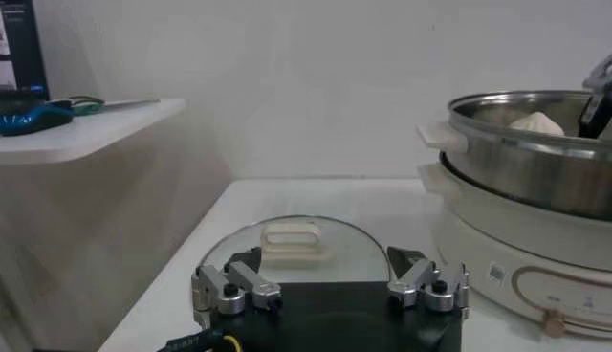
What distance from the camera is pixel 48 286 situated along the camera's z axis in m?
1.01

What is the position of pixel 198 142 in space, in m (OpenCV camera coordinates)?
(-0.269, -0.090, 0.763)

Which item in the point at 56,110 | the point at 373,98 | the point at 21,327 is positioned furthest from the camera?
the point at 21,327

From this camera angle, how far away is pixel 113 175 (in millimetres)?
821

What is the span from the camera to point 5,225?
0.92 metres

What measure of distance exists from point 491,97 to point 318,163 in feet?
1.26

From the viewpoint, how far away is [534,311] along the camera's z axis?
1.116 ft

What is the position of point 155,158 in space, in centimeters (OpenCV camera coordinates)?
(-38.9, -5.2, 79.1)

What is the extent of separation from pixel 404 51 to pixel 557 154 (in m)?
0.43

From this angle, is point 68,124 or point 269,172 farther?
point 269,172

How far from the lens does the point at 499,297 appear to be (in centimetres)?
36.4

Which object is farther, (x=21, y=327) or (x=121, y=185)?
(x=21, y=327)

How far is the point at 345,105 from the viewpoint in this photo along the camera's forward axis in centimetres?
69.5

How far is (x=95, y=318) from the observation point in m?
1.05

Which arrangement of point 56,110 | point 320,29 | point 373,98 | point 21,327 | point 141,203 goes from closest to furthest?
point 56,110 < point 320,29 < point 373,98 < point 141,203 < point 21,327

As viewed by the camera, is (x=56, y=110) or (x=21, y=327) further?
(x=21, y=327)

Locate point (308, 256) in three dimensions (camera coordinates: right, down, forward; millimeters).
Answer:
(-1, 110, 447)

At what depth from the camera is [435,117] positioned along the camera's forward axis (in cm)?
68.6

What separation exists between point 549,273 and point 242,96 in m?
0.62

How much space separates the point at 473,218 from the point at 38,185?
1.06 metres

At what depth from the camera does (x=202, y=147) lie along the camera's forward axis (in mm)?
768

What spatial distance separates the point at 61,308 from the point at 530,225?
1340mm

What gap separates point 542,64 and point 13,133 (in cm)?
89.7
